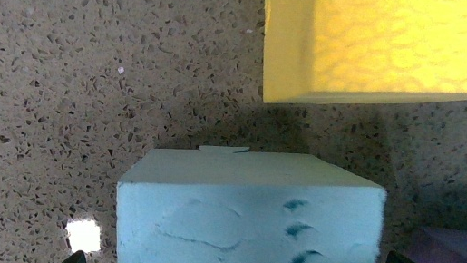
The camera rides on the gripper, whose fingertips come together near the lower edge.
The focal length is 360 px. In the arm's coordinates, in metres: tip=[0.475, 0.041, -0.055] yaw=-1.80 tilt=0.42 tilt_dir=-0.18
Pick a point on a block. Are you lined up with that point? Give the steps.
Block: pixel (248, 249)
Spot straight below the gripper: (227, 260)
Error right in the picture: about 0.003 m
Error up in the picture: about 0.011 m
Picture right, in the arm's axes = (cos(yaw), sin(yaw)) = (cos(-1.80), sin(-1.80)) = (-0.227, -0.974)
Picture up, in the arm's axes = (-sin(yaw), cos(yaw)) = (0.974, -0.227)
Move = error right * picture right + error up * picture up = 0.003 * (-0.227, -0.974) + 0.011 * (0.974, -0.227) = (0.010, -0.005) m
Goal = tip + move = (0.475, 0.041) + (0.010, -0.005) = (0.485, 0.036) m
Distance to move = sqrt(0.010^2 + (-0.005)^2) = 0.011 m
Lined up (within 0.02 m)? 0.011 < 0.02, so yes
